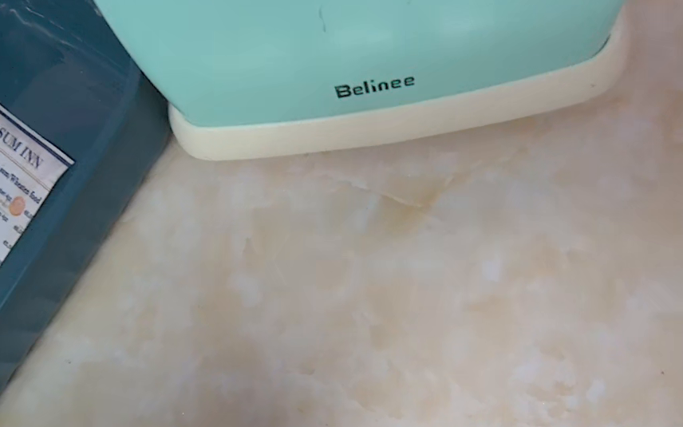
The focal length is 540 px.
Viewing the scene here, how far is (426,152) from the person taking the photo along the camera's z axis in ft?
1.17

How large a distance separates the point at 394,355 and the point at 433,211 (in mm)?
88

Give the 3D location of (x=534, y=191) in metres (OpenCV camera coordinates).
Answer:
(0.116, -0.011, 0.334)

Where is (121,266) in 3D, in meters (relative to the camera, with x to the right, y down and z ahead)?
(-0.154, 0.036, 0.367)

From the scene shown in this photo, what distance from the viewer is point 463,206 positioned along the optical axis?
339 mm

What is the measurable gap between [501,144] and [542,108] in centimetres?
3.0

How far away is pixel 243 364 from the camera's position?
1.078 ft

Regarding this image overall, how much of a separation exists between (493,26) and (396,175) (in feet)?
0.35

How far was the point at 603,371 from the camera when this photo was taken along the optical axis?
0.961ft

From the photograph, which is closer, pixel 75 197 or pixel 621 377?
pixel 621 377

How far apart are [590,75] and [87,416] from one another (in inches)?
14.36

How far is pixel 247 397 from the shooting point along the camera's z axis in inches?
12.65

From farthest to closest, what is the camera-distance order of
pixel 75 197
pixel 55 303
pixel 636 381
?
pixel 55 303
pixel 75 197
pixel 636 381

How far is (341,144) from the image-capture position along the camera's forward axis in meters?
0.35

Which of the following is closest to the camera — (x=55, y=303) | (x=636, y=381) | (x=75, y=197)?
(x=636, y=381)

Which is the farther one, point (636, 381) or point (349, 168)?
point (349, 168)

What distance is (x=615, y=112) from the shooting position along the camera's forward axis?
0.34 metres

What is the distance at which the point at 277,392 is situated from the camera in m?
0.32

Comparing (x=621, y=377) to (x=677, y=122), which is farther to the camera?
(x=677, y=122)

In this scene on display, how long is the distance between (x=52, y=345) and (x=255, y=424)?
0.16m

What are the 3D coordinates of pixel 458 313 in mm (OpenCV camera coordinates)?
(69, 57, 317)

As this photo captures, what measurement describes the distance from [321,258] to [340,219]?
0.03 m

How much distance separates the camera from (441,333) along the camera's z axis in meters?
0.32
